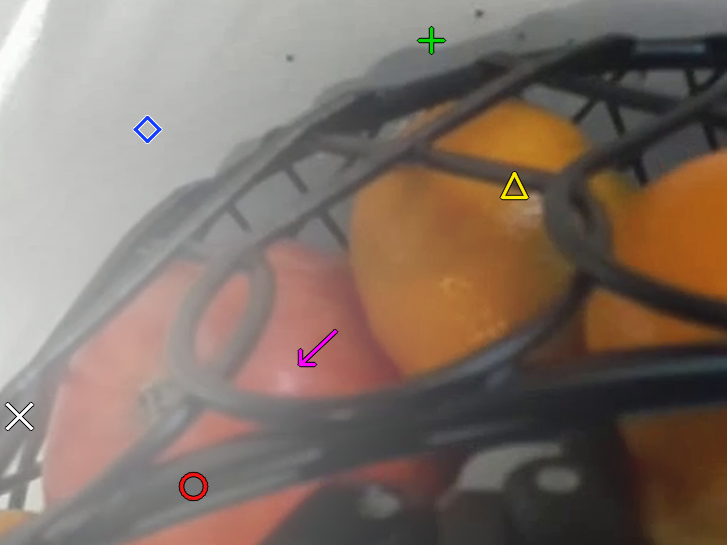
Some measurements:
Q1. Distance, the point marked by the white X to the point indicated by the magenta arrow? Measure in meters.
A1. 0.050

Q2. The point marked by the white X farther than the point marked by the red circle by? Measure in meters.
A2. 0.071

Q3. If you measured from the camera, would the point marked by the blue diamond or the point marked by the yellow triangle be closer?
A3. point marked by the yellow triangle

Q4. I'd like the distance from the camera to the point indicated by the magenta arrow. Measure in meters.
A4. 0.173

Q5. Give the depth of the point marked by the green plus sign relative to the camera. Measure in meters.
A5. 0.208

